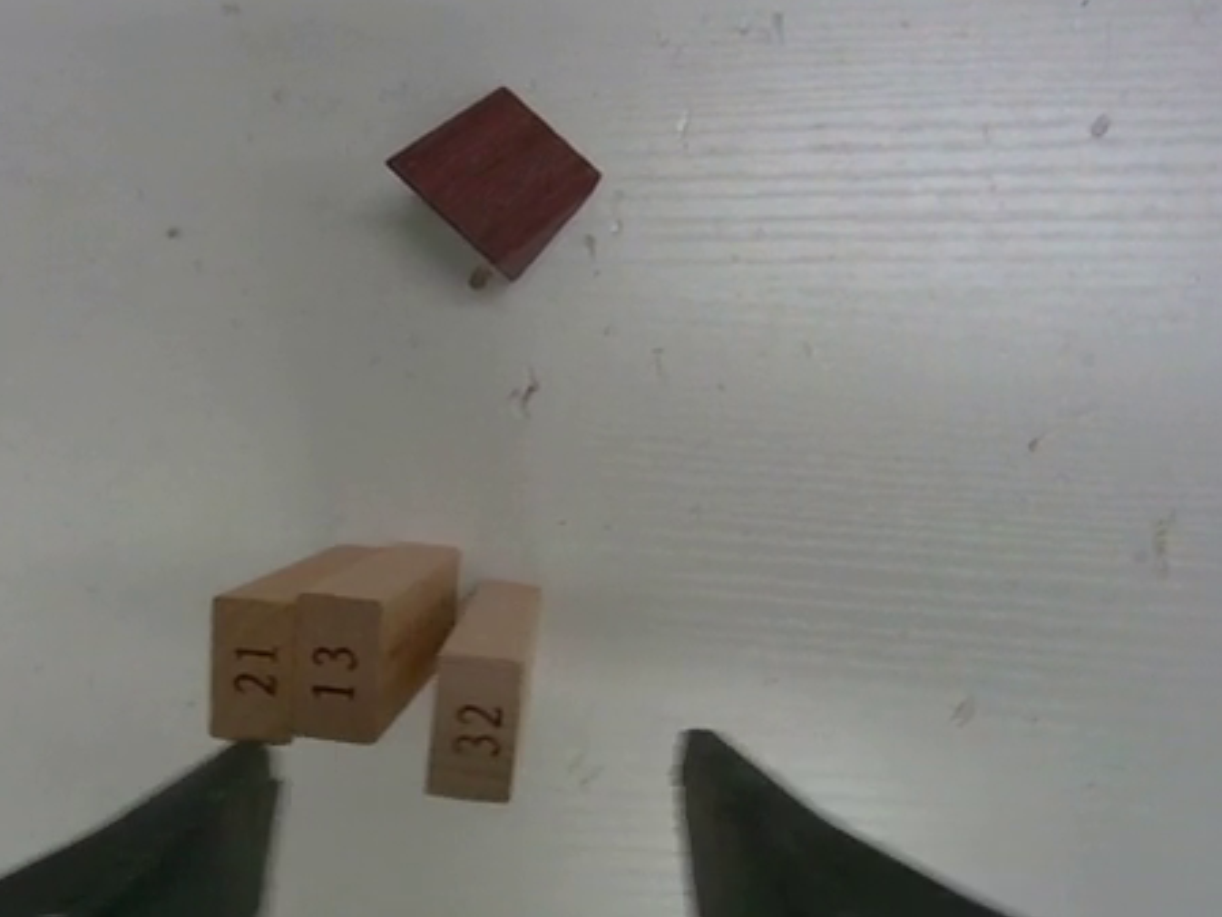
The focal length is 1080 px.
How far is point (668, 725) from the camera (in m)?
0.247
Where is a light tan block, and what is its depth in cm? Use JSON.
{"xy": [488, 654], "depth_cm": 17.9}
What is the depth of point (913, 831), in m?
0.245
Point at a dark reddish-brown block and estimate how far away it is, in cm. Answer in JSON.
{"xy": [493, 170], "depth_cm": 21.4}
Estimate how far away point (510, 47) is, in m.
0.224
